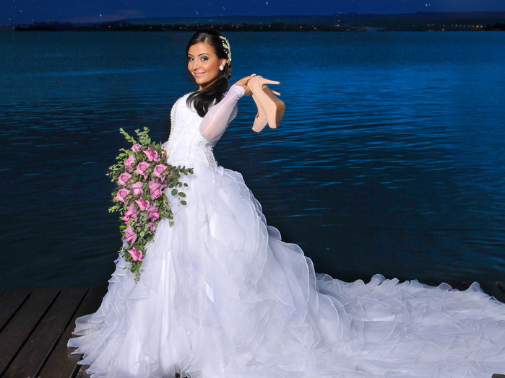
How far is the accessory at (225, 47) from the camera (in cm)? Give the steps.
Edge pixels: (221, 35), (230, 64)
Real size ≈ 13.8 cm
Size in pixels = sqrt((230 - 221)^2 + (64 - 35)^2) = 30 px
Focal length ≈ 940 px
Distance = focal length * real size / size in pixels = 940 * 13.8 / 30 = 432.4 cm
